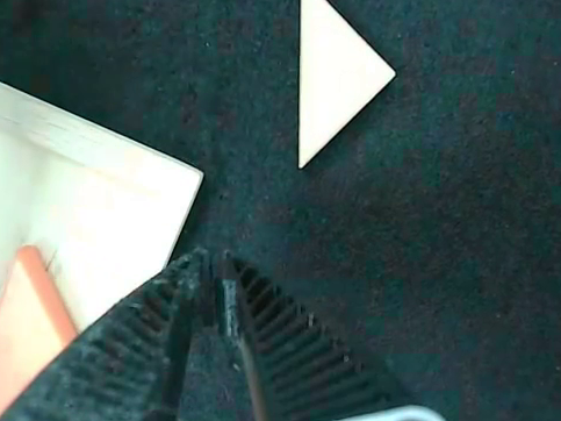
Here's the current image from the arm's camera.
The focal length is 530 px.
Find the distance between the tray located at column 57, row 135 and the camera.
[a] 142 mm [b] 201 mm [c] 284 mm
[a] 142 mm
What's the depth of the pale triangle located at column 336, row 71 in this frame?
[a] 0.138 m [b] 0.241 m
[a] 0.138 m
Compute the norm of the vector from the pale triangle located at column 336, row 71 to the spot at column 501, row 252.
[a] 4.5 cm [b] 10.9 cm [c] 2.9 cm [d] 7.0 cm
[d] 7.0 cm
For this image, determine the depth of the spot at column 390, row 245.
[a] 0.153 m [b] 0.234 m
[a] 0.153 m
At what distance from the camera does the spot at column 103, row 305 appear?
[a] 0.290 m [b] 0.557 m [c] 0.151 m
[c] 0.151 m
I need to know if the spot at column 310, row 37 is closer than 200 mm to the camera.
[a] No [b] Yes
[b] Yes
